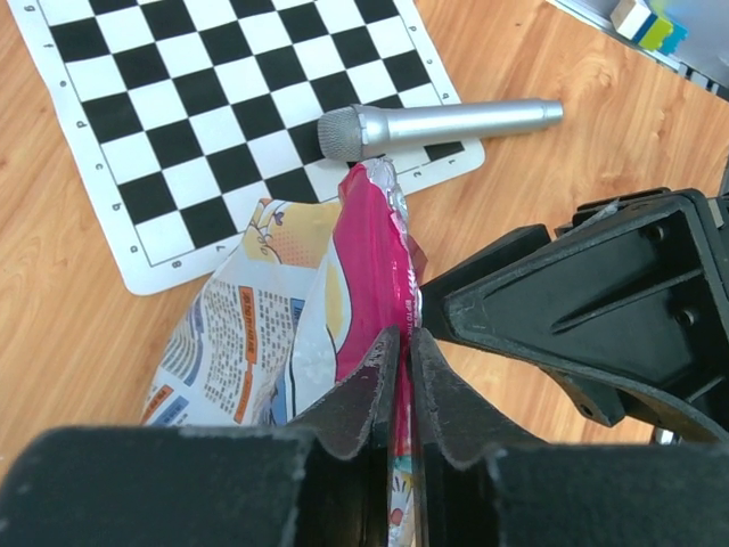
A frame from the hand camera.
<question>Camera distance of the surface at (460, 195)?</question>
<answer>46.1 cm</answer>
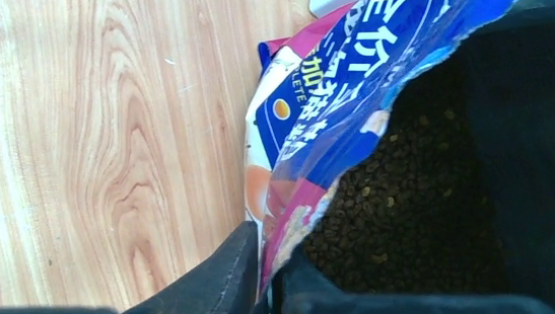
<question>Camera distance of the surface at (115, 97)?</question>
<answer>30.3 cm</answer>
